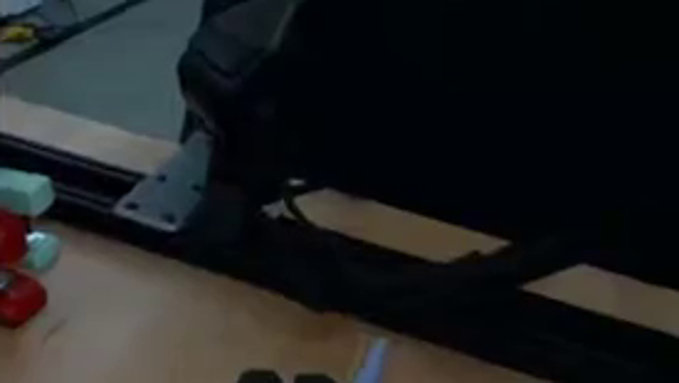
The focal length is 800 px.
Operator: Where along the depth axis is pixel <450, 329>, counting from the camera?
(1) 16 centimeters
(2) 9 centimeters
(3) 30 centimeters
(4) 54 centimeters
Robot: 4
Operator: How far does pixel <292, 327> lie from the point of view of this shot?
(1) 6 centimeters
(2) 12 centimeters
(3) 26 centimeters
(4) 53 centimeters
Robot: 4
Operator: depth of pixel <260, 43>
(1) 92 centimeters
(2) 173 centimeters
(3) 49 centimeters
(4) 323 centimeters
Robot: 3
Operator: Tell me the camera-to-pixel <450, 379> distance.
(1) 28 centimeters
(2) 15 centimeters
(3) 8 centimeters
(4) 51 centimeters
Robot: 4
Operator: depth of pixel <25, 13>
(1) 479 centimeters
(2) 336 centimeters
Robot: 2
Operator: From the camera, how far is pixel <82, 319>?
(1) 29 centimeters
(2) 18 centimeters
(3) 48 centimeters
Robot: 3
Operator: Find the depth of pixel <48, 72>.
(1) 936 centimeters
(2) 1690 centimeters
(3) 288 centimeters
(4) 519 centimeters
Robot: 3
